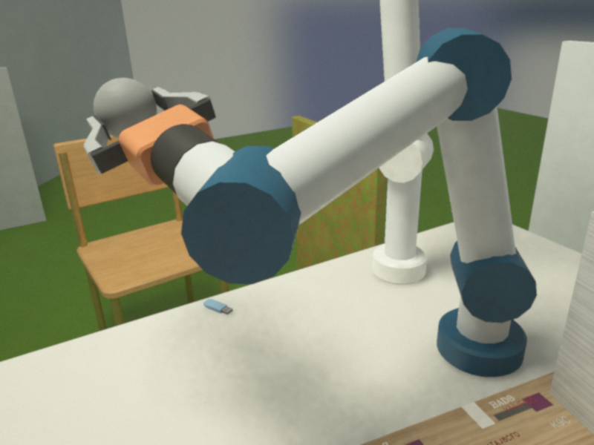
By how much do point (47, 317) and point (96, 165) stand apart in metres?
2.072

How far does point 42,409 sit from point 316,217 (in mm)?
1413

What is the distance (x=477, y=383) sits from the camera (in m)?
0.578

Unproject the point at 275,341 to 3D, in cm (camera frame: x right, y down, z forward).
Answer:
(-2.8, 15.6, 65.9)

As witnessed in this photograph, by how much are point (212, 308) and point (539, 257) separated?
0.544m

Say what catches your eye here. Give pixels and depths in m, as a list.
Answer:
- plug [217, 306]: 0.724 m
- ball [123, 104]: 0.525 m

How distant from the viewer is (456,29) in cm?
50.3

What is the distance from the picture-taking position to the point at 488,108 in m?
0.467

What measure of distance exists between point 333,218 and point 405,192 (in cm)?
107.4

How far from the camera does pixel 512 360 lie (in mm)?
577

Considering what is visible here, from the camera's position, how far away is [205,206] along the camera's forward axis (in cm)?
33.5

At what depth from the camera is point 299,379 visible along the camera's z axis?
1.946 ft

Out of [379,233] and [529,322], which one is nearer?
[529,322]

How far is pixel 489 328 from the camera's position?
58.0cm

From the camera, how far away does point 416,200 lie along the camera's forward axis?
73.9 centimetres

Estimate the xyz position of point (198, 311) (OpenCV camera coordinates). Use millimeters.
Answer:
(-142, 128, 728)

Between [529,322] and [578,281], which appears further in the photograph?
[529,322]

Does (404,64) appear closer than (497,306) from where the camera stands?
No
